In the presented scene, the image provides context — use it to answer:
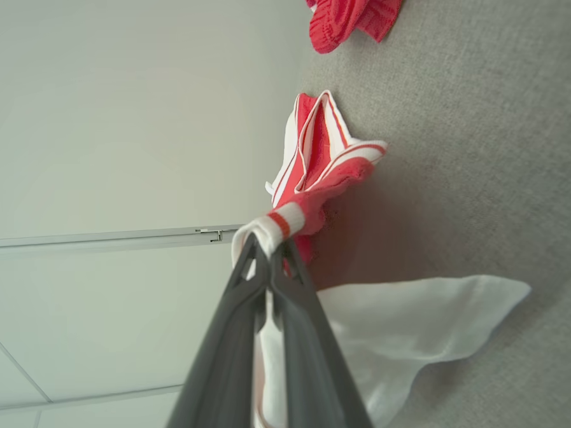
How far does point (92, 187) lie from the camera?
663mm

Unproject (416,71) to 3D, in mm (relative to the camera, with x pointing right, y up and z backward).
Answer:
(65, 70, -160)

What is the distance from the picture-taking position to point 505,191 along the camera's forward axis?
0.128 meters

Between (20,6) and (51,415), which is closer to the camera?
(20,6)

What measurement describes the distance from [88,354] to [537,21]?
117.4 cm

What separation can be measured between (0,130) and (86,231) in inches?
10.87

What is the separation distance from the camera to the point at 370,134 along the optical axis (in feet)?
0.659

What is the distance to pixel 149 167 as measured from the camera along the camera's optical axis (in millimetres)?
686

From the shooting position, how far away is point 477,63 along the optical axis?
5.07 inches

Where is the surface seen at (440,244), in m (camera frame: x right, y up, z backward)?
(0.076, -0.015, -0.160)

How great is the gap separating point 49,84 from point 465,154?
0.663m

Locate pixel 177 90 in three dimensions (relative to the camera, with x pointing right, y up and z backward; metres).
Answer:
(-0.215, 0.249, -0.616)

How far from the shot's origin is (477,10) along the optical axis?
0.409 ft

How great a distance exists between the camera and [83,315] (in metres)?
0.813

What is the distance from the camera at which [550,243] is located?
11.6cm

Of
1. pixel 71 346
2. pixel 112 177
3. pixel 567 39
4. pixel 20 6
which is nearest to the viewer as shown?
pixel 567 39

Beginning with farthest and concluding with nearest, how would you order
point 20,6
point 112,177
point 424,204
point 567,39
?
1. point 112,177
2. point 20,6
3. point 424,204
4. point 567,39

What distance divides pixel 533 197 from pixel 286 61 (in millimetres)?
611

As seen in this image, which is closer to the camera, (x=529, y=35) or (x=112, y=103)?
(x=529, y=35)

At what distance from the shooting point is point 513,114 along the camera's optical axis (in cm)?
12.1

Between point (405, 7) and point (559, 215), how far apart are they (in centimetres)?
12.1

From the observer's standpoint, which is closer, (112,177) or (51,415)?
(112,177)

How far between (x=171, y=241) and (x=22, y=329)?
0.467 metres
